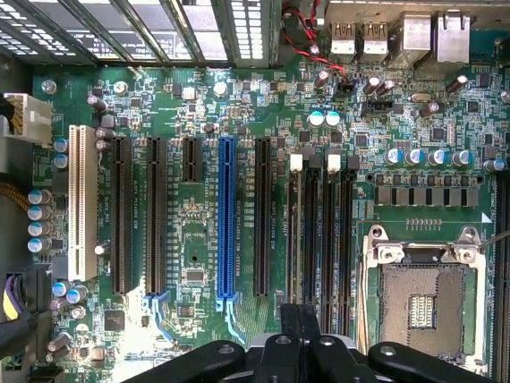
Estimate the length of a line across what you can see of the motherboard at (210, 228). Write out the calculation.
Actual size: about 26.9 cm
Edge pixels: (41, 236), (495, 217)
Size in the image = sqrt((495 - 41)^2 + (236 - 217)^2) = 454 px
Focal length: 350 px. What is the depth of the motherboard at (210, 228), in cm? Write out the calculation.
Depth = focal length * actual size / size in the image = 350 * 26.9 / 454 = 20.7 cm
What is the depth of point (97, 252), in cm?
19.5
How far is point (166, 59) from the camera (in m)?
0.199
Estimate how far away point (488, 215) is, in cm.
20.9
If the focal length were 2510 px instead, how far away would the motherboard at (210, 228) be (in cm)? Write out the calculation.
Depth = focal length * actual size / size in the image = 2510 * 26.9 / 454 = 148.7 cm
